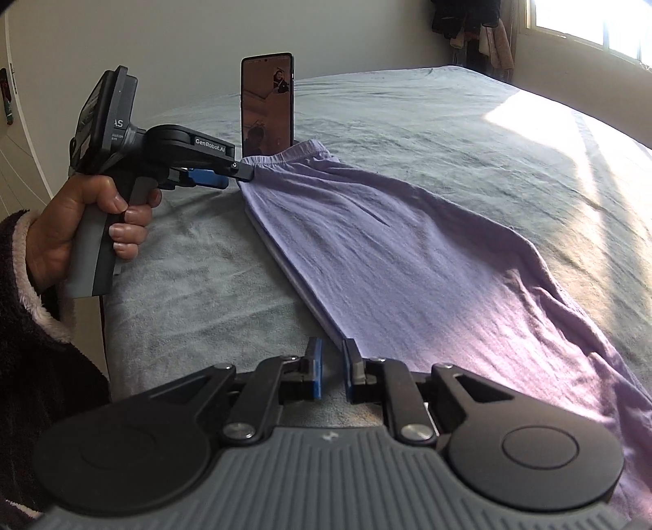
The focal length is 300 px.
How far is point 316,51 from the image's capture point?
1.504m

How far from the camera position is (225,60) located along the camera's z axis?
1.270 m

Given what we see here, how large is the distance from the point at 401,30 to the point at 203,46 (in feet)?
4.723

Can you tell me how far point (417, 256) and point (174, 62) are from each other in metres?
1.621

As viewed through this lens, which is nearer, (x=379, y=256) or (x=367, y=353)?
(x=367, y=353)

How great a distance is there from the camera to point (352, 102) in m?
0.663

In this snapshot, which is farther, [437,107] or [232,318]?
[437,107]

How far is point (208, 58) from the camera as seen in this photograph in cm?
121.6

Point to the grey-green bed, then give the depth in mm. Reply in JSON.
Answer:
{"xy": [428, 122], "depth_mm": 516}

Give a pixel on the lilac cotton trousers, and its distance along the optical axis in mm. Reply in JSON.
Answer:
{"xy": [407, 261], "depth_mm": 225}

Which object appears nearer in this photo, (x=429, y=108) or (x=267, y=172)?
(x=267, y=172)

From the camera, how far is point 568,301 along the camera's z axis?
180 millimetres

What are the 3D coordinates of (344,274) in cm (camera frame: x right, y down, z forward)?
(1.2, 0.3, 22.1)

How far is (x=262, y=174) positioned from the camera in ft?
1.066

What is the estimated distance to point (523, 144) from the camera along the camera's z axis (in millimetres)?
443

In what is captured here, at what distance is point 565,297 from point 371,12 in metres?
2.196

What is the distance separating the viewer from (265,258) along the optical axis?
0.810ft

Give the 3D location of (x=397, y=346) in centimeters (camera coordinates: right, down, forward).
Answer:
(4.2, 4.5, 17.4)

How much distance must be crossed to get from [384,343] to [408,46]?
2440 millimetres
